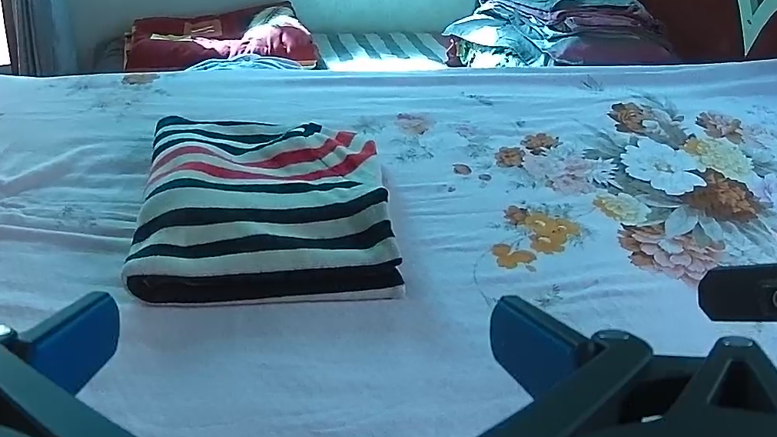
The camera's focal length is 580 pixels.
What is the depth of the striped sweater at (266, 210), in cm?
50.0
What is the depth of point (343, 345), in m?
0.400
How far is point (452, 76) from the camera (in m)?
0.918
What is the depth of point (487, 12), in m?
1.812
